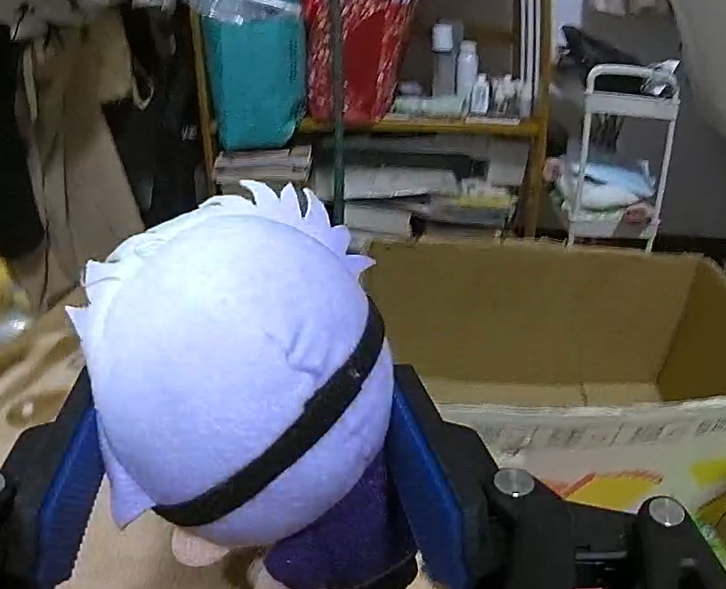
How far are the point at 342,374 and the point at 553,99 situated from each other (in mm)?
1076

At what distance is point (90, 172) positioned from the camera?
0.955 m

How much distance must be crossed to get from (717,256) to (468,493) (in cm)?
167.3

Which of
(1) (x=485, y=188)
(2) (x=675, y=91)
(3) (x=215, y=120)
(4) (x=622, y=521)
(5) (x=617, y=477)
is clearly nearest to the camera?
(4) (x=622, y=521)

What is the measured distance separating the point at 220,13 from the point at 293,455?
95.5 centimetres

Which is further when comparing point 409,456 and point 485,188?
point 485,188

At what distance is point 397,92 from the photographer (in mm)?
1108

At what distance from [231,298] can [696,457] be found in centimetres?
25.7

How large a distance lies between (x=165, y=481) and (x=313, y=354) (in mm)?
35

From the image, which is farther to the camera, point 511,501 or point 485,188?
point 485,188

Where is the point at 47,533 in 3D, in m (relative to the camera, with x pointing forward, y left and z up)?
(0.064, 0.042, -0.036)

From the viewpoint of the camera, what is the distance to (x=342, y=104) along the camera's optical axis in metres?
0.939

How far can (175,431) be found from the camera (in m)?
0.088

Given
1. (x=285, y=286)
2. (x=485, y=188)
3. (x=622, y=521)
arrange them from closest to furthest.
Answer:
(x=622, y=521) < (x=285, y=286) < (x=485, y=188)

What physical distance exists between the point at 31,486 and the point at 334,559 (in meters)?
0.061

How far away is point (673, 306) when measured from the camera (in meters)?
0.351

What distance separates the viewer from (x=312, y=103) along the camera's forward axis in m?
1.006

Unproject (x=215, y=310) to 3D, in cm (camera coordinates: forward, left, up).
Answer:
(9.2, 2.5, -0.3)

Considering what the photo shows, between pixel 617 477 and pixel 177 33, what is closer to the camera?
pixel 617 477

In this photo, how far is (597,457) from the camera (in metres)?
0.232

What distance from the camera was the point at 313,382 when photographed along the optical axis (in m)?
0.093

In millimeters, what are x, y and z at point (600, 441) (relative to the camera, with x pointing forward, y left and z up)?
(225, -109, -67)

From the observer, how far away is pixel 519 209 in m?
1.160
